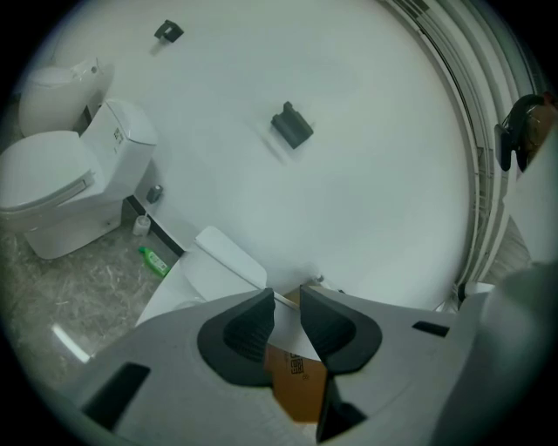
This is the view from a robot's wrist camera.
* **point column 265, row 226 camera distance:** 72 centimetres
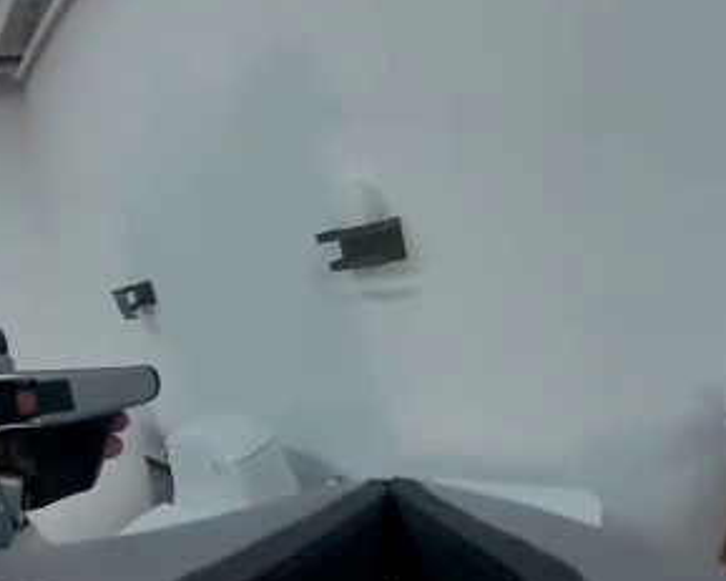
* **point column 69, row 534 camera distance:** 126 centimetres
